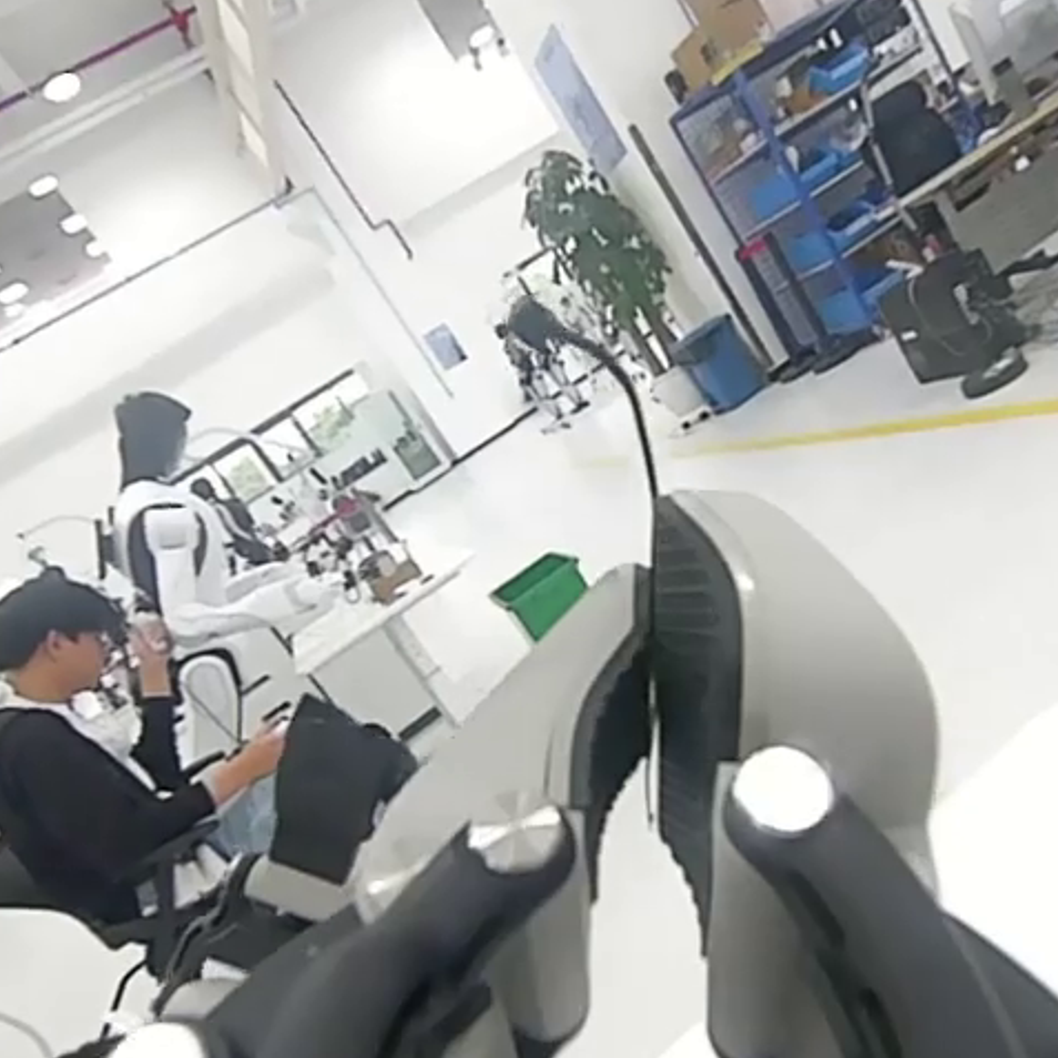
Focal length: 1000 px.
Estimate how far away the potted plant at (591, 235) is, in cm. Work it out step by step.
Actual size ≈ 127.3 cm
Endpoints: (537, 163), (673, 344)
Size in the image = sqrt((673 - 537)^2 + (344 - 163)^2) = 226 px
Depth = focal length * actual size / size in the image = 1000 * 127.3 / 226 = 563.3 cm
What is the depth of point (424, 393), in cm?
708.9
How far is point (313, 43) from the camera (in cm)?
674.8
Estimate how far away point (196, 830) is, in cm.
201.7
